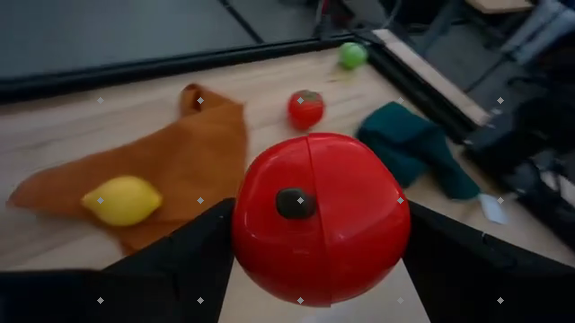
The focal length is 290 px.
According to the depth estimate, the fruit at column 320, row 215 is 81 mm from the camera.
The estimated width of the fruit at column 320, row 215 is 54 mm.
